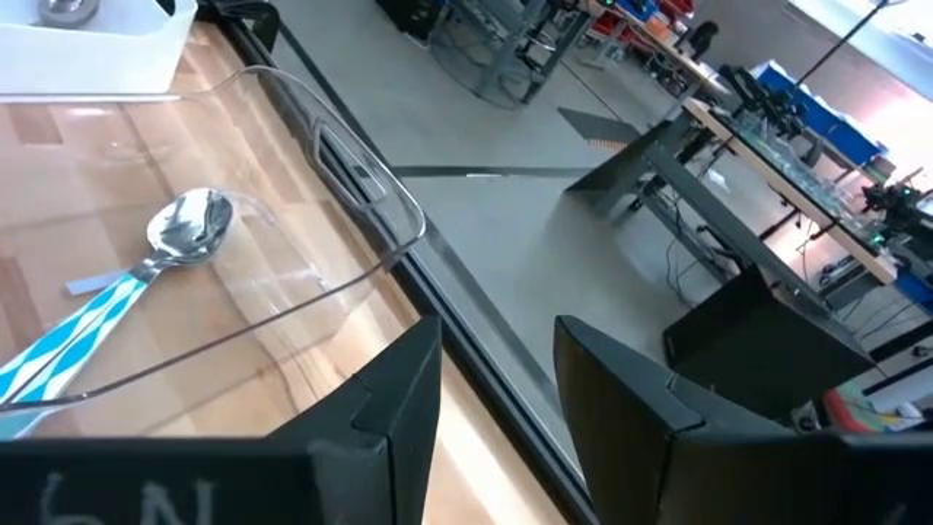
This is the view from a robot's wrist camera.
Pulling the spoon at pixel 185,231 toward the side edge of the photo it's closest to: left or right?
left

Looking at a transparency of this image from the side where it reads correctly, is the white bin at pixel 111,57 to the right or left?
left

